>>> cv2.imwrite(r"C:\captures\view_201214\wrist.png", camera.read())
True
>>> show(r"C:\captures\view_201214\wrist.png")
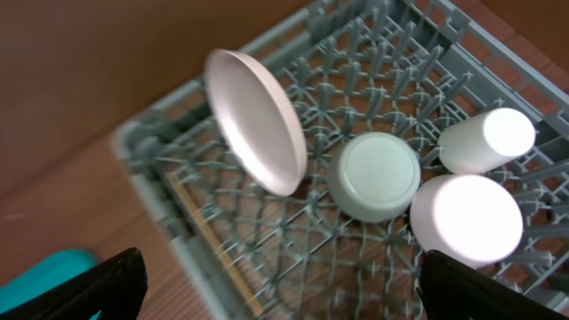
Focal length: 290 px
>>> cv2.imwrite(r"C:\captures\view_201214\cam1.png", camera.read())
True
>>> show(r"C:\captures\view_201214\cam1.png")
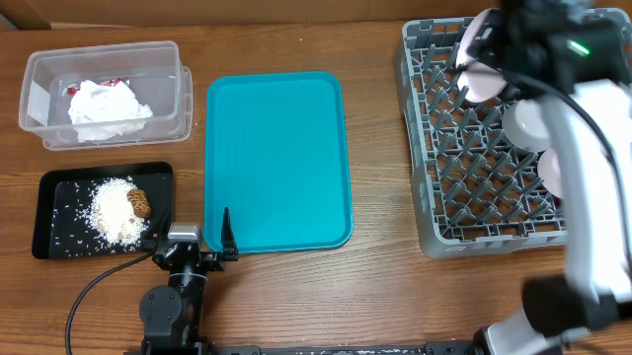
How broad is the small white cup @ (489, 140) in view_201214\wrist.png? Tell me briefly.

The small white cup @ (489, 140) in view_201214\wrist.png is approximately 6.4 cm in width.

